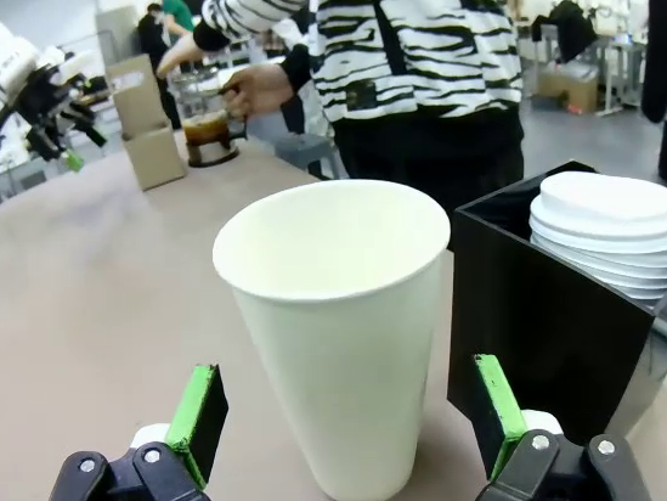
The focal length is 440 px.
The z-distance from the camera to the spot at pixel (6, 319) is 43 centimeters.
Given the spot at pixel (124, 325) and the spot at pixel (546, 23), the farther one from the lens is the spot at pixel (546, 23).
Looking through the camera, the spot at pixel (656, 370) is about 17 centimeters away.
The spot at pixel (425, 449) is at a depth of 25 centimeters.
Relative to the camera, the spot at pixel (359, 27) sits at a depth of 55 centimeters.
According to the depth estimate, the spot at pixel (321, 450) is 19 centimeters from the camera.
